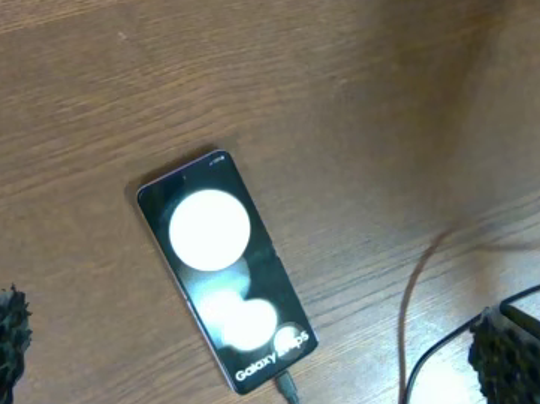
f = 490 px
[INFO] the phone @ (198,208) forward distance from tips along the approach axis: 21.2 centimeters.
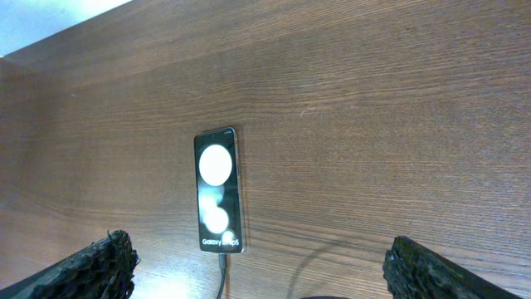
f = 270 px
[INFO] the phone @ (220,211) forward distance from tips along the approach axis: 22.1 centimeters.
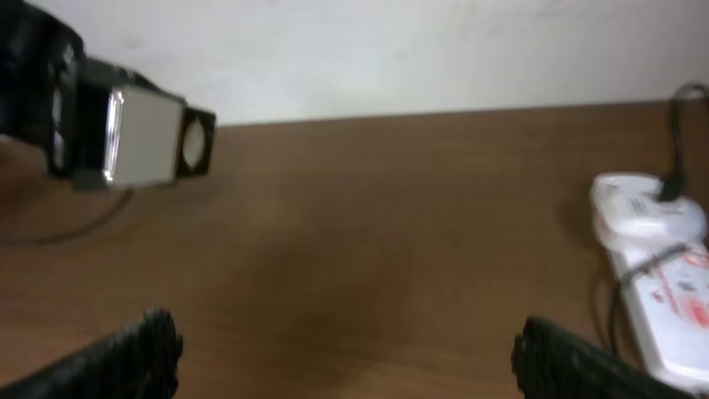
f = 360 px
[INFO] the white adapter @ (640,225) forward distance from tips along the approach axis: 18.8 centimeters.
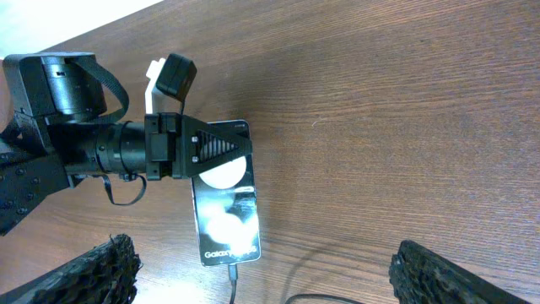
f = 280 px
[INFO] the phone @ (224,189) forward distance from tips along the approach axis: 21.3 centimeters.
